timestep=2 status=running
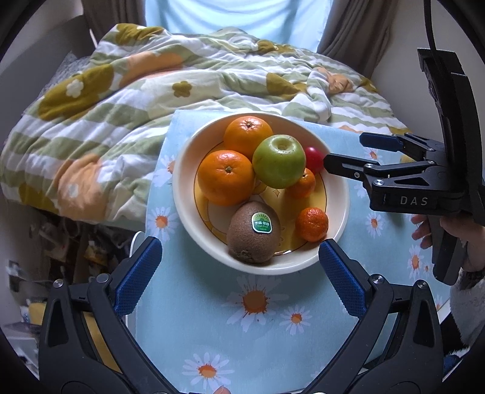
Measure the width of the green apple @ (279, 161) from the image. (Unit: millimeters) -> 50
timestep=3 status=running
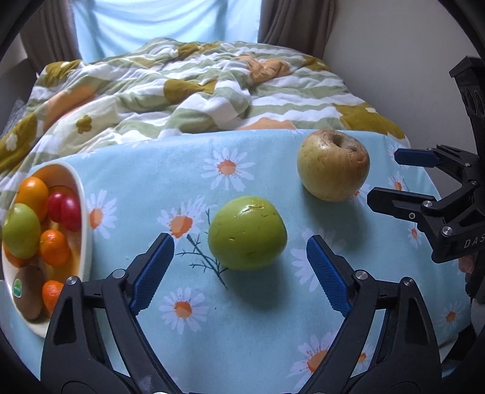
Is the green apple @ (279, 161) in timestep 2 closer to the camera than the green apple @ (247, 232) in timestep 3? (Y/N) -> N.
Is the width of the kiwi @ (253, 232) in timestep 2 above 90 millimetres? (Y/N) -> N.
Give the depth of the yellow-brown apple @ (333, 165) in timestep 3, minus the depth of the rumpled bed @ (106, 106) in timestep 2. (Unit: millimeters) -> -316
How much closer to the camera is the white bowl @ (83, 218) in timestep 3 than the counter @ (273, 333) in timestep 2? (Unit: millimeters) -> 35
